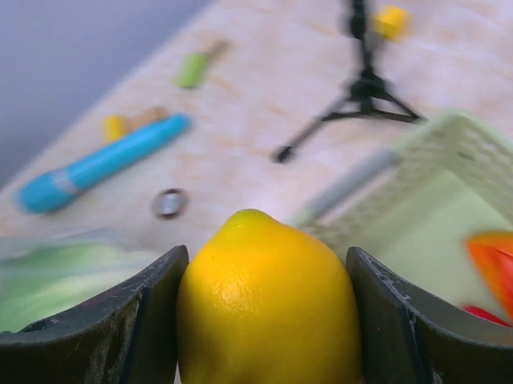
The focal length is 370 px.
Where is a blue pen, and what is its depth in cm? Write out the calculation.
Location: (52, 190)
Opposite edges: (21, 205), (187, 127)
Span in the image = sqrt((187 - 21)^2 + (205 - 127)^2) = 183 px
Real span ≈ 22.8 cm
Distance = focal length * real span / span in the image = 370 * 22.8 / 183 = 46.1 cm
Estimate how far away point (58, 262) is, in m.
0.319
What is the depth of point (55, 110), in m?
0.568
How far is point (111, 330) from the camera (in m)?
0.073
